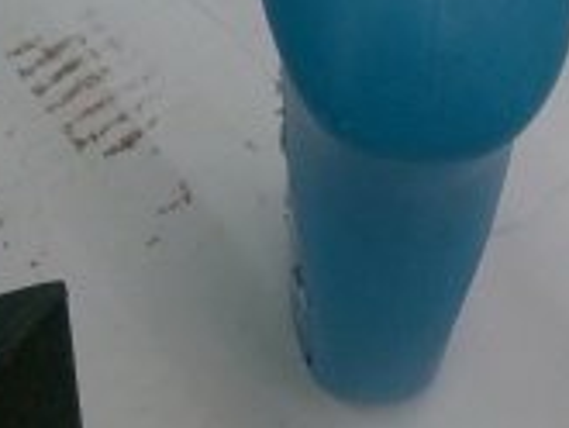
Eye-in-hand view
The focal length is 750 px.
the blue bottle located at (x=401, y=115) distance to camera ... 11.0 cm.
the surface at (x=108, y=333) distance to camera ... 25.1 cm.
the surface at (x=360, y=405) distance to camera ... 23.2 cm.
